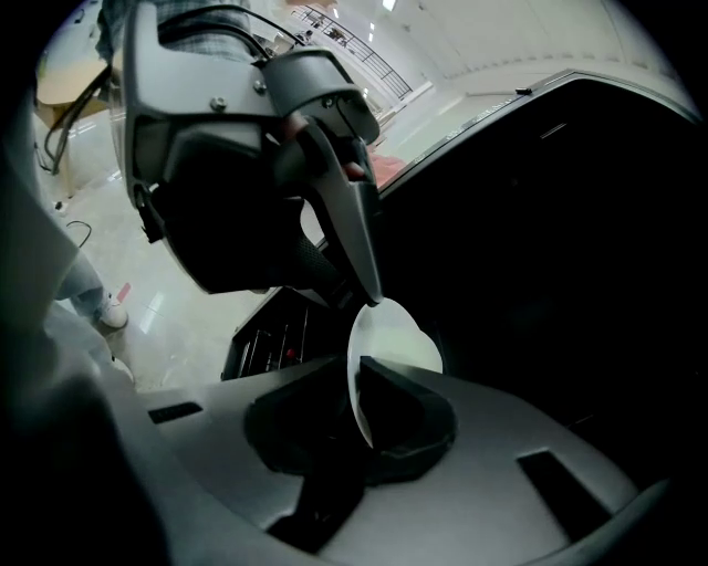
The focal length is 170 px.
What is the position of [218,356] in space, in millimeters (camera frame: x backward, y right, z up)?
(-459, -474, -273)

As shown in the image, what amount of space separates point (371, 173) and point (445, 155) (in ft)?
0.230

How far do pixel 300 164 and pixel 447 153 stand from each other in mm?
116

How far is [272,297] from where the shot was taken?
276mm

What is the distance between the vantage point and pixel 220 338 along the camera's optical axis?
1.621 feet

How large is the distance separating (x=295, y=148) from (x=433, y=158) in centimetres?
10.9

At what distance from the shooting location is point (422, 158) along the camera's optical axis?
0.410 feet

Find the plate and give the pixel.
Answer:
[387,337]

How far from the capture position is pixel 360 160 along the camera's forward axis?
0.098m

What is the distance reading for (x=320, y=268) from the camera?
5.08 inches

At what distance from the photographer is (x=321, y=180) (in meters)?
0.085

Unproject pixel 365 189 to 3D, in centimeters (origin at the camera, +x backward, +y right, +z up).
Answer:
(-9.3, 0.7, 5.4)

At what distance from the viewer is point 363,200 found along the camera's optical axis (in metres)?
0.092

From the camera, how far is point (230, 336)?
20.27 inches
